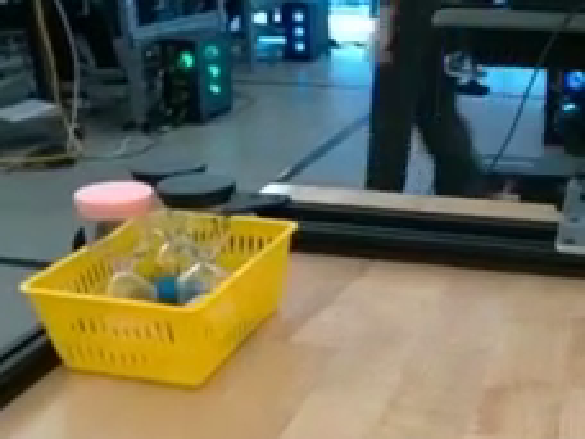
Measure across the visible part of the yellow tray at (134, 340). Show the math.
True size ≈ 15.2 cm
Opposite edges: (36, 314), (282, 296)
Size in pixels = sqrt((282 - 36)^2 + (314 - 296)^2) = 247 px
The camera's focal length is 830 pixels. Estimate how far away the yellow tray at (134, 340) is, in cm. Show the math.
Distance = focal length * true size / size in pixels = 830 * 15.2 / 247 = 51.1 cm
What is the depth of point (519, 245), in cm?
64.5
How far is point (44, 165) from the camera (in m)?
3.972
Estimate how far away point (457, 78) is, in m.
1.153
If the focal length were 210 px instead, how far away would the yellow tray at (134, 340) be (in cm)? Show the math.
Distance = focal length * true size / size in pixels = 210 * 15.2 / 247 = 12.9 cm
